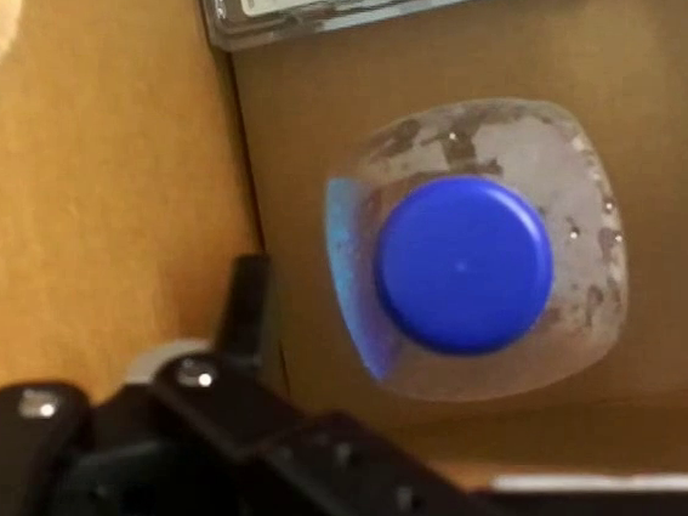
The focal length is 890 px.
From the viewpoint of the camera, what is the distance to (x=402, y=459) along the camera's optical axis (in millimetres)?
93

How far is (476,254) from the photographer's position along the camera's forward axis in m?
0.149

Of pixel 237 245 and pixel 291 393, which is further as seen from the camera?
pixel 291 393

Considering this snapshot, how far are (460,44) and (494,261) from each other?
0.181 meters

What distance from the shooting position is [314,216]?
0.326 meters

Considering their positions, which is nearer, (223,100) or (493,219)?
(493,219)

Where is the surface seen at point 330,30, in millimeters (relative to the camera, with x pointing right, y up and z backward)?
(-5, 82, -318)

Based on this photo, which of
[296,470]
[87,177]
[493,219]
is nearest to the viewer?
[296,470]

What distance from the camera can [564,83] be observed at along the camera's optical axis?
1.010 feet

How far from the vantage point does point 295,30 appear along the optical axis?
31.0 cm

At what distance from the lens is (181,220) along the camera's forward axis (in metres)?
0.256

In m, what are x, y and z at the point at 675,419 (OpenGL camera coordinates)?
(0.104, -0.051, -0.282)

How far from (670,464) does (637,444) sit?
0.086 ft

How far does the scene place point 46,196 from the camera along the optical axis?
0.604 feet

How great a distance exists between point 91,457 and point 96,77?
0.129 m

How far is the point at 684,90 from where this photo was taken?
11.86 inches

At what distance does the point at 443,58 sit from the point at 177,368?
0.222 metres

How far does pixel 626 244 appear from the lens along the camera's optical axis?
1.010 feet

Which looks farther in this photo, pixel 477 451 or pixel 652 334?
pixel 652 334

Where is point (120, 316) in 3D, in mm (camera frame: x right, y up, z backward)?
(-52, -13, -208)

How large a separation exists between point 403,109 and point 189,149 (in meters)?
0.085

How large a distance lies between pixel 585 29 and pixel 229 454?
0.249 meters

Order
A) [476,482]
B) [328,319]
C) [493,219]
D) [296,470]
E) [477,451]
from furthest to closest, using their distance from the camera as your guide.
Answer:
[328,319]
[477,451]
[476,482]
[493,219]
[296,470]
